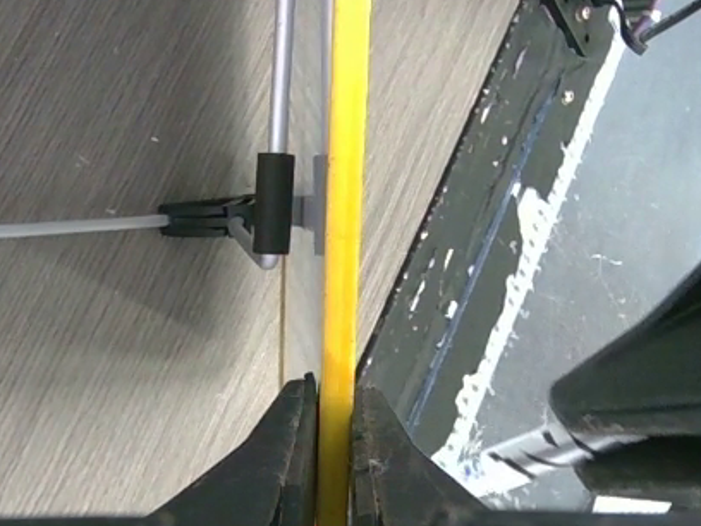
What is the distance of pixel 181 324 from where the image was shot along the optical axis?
1.069 ft

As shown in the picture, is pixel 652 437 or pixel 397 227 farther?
pixel 397 227

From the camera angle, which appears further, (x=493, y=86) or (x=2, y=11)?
(x=493, y=86)

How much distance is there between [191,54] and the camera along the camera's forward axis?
1.021ft

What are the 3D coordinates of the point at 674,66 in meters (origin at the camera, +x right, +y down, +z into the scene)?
(0.281, -0.170, 0.657)

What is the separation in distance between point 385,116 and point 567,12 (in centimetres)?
18.2

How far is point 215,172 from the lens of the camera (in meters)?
0.328

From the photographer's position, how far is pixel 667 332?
0.517 feet

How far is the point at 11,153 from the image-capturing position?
0.863 feet

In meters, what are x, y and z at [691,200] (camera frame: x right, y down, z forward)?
(0.338, -0.061, 0.741)

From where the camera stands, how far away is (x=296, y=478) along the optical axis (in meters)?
0.095

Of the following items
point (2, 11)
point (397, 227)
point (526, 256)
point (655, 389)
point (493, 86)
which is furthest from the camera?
point (526, 256)

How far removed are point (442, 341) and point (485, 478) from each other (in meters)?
0.305

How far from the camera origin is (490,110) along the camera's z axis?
471mm

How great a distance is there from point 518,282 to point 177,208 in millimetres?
285

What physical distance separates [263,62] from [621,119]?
36.3 cm

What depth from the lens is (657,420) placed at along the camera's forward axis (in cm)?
14.3

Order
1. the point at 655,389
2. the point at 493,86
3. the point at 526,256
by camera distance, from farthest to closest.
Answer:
1. the point at 526,256
2. the point at 493,86
3. the point at 655,389

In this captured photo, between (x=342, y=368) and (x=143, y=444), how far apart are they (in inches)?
8.96

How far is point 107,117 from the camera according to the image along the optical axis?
0.287 meters

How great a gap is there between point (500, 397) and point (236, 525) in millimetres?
473

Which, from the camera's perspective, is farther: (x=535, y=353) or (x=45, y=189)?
(x=535, y=353)

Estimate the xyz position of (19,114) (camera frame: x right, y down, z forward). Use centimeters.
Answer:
(-11.7, -5.2, 26.4)
